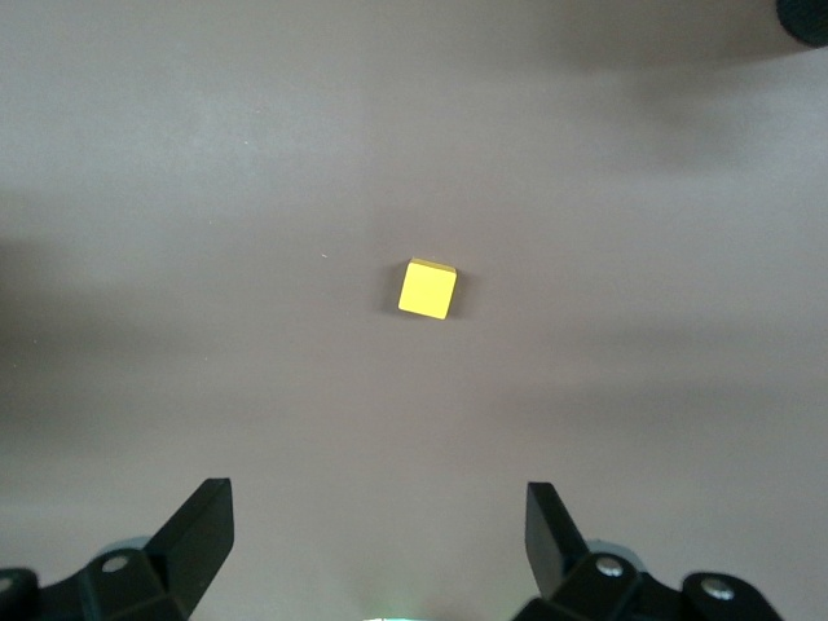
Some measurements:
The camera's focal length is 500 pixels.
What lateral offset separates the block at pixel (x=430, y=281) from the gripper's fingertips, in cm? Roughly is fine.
3 centimetres to the right.
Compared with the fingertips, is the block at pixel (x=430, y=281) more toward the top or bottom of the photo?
Top.
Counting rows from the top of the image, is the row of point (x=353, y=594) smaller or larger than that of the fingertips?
Larger.
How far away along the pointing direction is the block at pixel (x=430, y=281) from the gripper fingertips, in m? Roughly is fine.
Approximately 0.35 metres.
